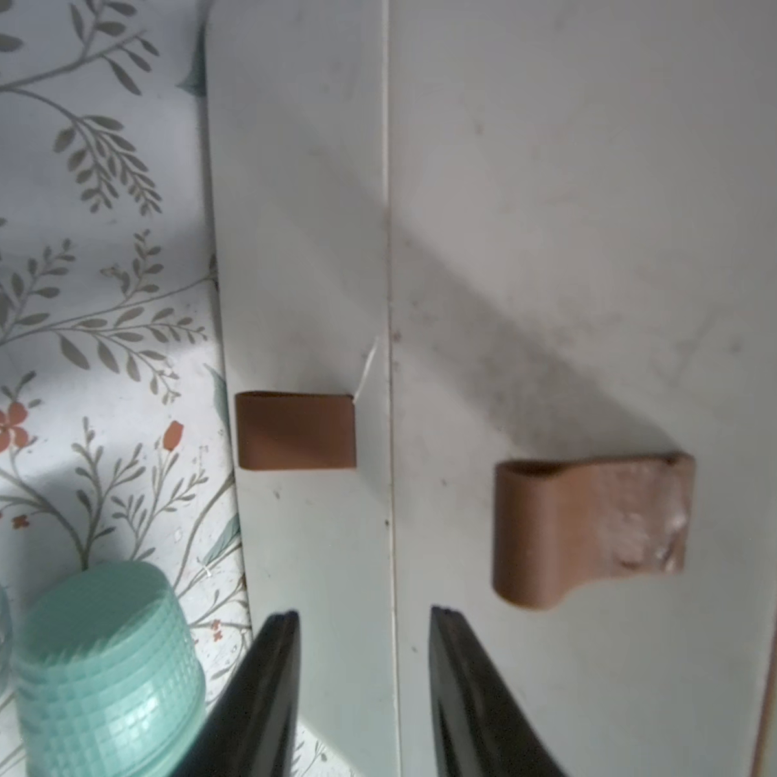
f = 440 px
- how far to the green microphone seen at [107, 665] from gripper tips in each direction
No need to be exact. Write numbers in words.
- Left by six centimetres, down by one centimetre, forward by zero centimetres
